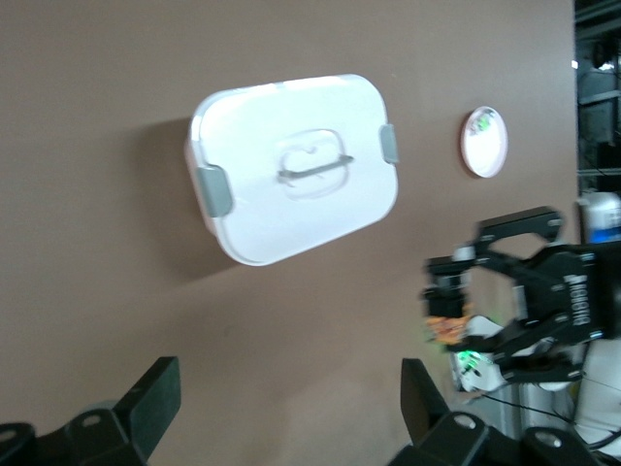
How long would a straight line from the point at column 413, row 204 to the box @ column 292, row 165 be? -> Measured in 3D, the distance from the point at column 413, row 204 to the box @ column 292, row 165 is 44.8 centimeters.
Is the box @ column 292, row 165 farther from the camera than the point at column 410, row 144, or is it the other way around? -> Out of the box @ column 292, row 165 and the point at column 410, row 144, the one further from the camera is the point at column 410, row 144.
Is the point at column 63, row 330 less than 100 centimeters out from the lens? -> yes
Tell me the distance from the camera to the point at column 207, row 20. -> Along the camera's viewing axis, the point at column 207, row 20 is 59.6 centimeters out.
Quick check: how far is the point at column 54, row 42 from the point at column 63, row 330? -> The Euclidean distance from the point at column 54, row 42 to the point at column 63, row 330 measures 39.5 centimeters.
